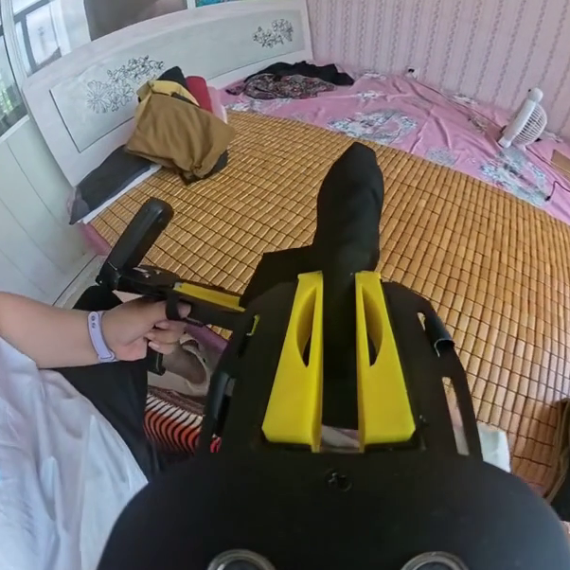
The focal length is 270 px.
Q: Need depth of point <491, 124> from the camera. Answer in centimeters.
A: ~98.8 cm
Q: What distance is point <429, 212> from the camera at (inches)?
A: ~26.4 in
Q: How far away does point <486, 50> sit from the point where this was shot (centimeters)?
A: ~96.0 cm
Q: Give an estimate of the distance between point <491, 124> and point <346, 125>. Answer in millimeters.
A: ~861 mm
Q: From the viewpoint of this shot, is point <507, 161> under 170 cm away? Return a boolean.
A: true
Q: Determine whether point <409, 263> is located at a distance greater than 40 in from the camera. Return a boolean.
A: false
